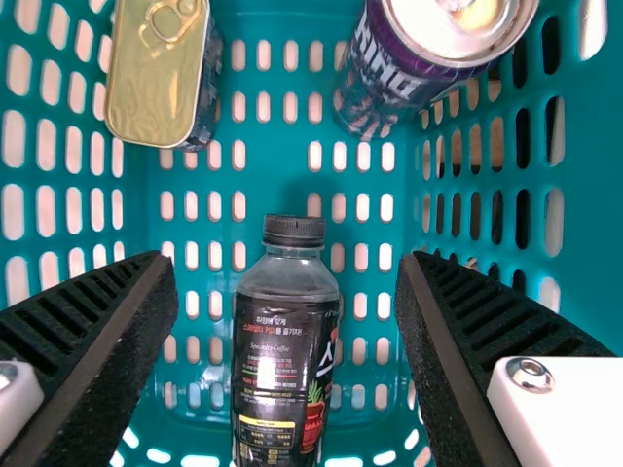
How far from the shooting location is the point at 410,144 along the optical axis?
0.891ft

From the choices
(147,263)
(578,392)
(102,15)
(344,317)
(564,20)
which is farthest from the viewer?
(344,317)

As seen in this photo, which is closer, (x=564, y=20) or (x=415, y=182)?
(x=564, y=20)

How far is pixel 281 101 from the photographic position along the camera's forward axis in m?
0.276

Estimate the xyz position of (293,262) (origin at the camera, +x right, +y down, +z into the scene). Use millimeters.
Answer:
(-11, 21, 230)

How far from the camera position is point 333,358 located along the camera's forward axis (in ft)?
0.767

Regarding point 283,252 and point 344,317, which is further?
point 344,317

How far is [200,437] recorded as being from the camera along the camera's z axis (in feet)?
0.932

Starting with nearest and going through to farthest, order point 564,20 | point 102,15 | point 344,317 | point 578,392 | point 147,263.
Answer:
1. point 578,392
2. point 147,263
3. point 564,20
4. point 102,15
5. point 344,317

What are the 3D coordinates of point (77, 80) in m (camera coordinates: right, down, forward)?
(-0.131, -0.083, 0.210)

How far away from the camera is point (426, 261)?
0.115 meters

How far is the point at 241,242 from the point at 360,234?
0.292 ft

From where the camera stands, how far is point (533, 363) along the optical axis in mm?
67

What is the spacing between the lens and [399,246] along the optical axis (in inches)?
11.25

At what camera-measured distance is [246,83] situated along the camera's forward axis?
27.4 centimetres

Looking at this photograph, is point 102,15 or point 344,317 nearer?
point 102,15

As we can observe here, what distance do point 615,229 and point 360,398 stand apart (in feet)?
0.756

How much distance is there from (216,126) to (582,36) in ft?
0.721

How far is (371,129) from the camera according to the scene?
24.2 cm

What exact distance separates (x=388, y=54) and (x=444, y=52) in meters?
0.020

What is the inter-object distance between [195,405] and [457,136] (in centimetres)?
27.0

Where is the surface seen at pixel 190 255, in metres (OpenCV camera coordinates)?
(-0.091, 0.021, 0.285)

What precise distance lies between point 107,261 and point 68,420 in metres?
0.197
